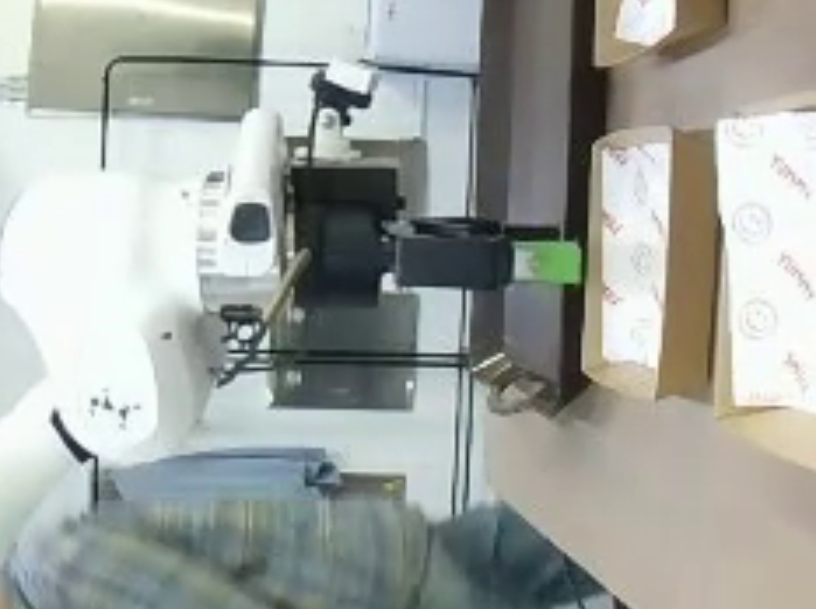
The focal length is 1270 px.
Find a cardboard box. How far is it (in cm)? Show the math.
Pixel: (677, 362)
Edges: (645, 397), (657, 128)
Apparent span = sqrt((657 - 645)^2 + (397 - 128)^2) = 269 px
Actual span: about 14.6 cm
Distance = focal length * actual span / apparent span = 1270 * 14.6 / 269 = 68.9 cm
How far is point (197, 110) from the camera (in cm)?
414.6
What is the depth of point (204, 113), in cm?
414.8
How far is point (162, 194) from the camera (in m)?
0.72
